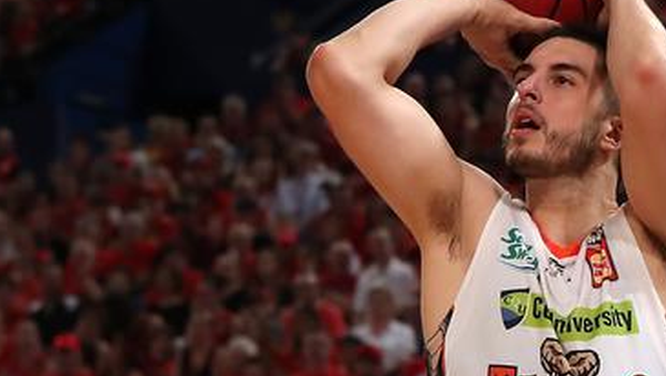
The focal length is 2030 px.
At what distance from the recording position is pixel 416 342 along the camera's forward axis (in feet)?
38.8

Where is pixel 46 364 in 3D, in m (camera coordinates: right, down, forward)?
(-1.73, 1.07, 12.33)

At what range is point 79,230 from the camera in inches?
572

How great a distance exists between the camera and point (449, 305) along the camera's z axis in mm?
4063

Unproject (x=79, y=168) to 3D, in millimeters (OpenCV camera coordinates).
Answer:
(-1966, -148, 15793)

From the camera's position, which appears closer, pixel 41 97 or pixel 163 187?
pixel 163 187

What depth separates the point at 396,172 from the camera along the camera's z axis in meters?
4.06

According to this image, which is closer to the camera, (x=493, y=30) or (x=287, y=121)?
(x=493, y=30)

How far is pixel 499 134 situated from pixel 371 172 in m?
9.26

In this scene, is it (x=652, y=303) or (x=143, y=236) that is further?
(x=143, y=236)

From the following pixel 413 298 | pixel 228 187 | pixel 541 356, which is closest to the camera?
pixel 541 356

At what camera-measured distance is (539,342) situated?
13.0ft

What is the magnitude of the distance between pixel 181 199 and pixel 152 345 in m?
2.57

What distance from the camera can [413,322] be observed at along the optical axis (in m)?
12.0

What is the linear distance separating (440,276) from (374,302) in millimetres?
7535

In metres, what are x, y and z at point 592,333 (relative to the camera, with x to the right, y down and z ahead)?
(0.51, 0.28, 3.97)

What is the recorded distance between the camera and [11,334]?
1318 centimetres

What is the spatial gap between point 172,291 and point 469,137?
220cm

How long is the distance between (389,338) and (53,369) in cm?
208

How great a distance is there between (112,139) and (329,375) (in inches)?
197

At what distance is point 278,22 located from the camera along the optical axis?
56.9ft

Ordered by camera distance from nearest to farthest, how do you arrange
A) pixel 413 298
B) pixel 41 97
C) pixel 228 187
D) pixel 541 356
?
pixel 541 356 → pixel 413 298 → pixel 228 187 → pixel 41 97

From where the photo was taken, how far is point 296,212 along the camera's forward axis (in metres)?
14.2
